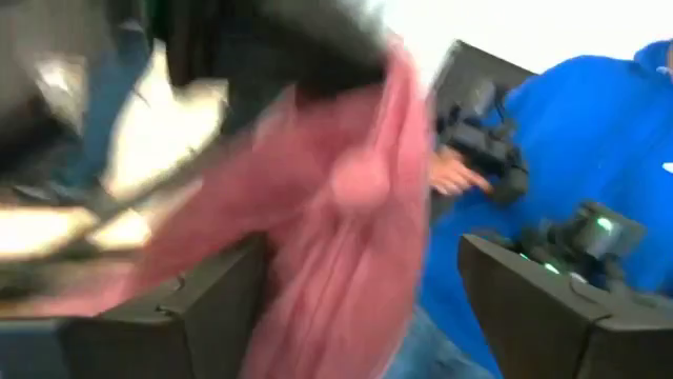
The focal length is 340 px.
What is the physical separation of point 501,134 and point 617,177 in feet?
0.666

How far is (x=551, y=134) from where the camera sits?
63.2 cm

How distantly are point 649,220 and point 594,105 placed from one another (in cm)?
21.6

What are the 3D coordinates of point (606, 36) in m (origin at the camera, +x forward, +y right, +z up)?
(1.992, 1.582, 0.924)

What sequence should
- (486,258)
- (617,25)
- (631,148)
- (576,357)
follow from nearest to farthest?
(576,357) → (486,258) → (631,148) → (617,25)

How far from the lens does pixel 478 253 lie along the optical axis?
0.308ft

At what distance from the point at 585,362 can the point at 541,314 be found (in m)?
0.012

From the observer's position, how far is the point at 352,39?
0.113 metres

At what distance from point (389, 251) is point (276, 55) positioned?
77 mm

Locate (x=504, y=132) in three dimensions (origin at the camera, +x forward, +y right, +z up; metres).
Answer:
(0.627, 0.306, 0.112)

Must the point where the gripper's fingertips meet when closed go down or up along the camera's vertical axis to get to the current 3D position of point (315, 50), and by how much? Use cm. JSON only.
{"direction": "up", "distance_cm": 6.8}

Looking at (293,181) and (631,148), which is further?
(631,148)

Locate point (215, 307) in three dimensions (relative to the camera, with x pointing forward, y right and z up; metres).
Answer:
(0.071, -0.026, -0.024)

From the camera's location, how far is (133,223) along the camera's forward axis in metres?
0.594

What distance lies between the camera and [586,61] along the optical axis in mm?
645

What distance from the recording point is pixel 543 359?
7.1cm

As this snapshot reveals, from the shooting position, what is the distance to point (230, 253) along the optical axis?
0.282ft

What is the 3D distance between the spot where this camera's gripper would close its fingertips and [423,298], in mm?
697

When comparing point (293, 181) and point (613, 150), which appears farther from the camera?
point (613, 150)

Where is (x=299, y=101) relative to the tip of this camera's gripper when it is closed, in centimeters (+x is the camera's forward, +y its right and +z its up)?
(1.7, -2.5, 5.3)

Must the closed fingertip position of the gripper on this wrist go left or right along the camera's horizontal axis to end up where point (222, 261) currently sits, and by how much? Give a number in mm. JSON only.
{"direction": "left", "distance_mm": 38}

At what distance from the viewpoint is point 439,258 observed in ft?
2.367

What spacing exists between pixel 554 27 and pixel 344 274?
8.593 ft

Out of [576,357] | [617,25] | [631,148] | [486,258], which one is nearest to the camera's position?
[576,357]

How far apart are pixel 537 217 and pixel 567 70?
297mm

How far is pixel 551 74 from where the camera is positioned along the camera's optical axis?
672 millimetres

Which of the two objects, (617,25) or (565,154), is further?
(617,25)
